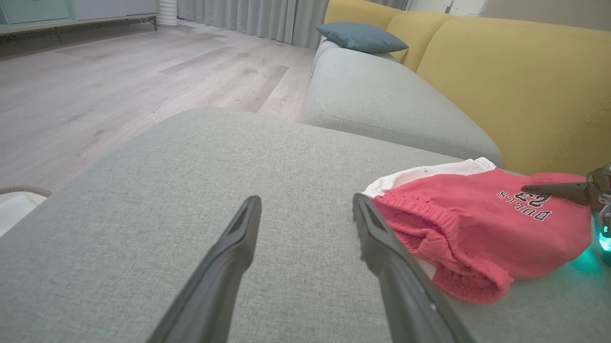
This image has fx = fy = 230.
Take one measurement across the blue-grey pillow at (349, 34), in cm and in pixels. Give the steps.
True size ≈ 65.1 cm
Endpoints: (317, 27), (407, 47)
Size in the image = √((407 − 317)² + (47 − 27)²) = 92 px
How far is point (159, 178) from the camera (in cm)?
24.4
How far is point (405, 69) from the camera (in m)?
1.248
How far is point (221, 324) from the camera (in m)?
0.061
